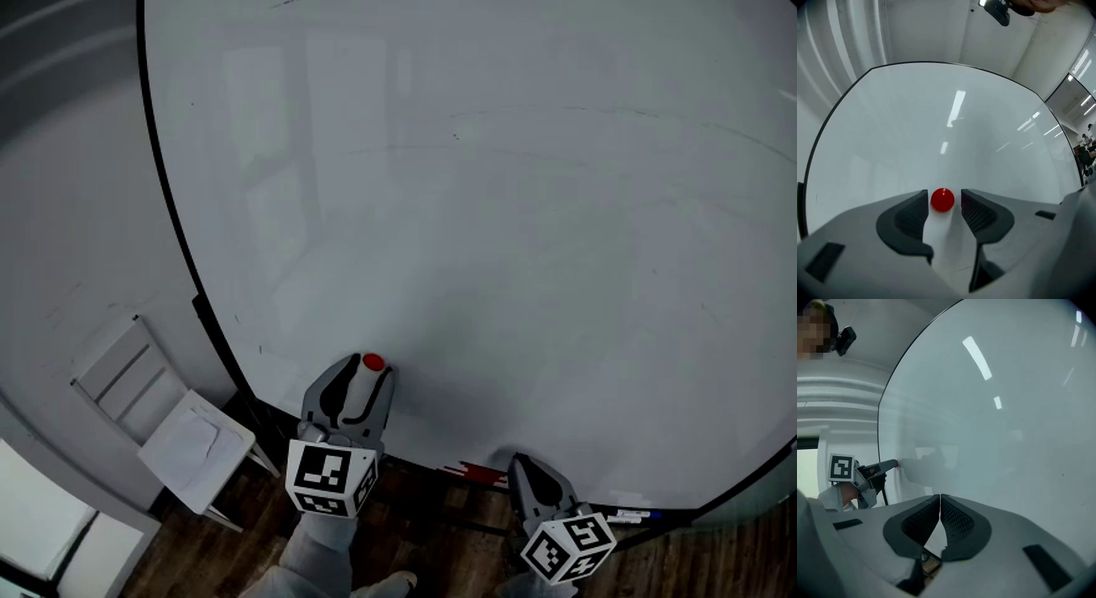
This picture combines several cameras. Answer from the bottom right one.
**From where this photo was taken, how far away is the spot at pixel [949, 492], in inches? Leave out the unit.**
5.4

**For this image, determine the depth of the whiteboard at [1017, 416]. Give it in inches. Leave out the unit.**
3.1

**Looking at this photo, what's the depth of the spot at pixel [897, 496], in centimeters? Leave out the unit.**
30.9

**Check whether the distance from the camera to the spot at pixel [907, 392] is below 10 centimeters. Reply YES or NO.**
NO

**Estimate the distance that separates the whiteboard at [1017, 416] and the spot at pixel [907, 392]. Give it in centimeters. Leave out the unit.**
29.0

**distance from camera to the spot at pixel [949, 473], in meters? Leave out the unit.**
0.138

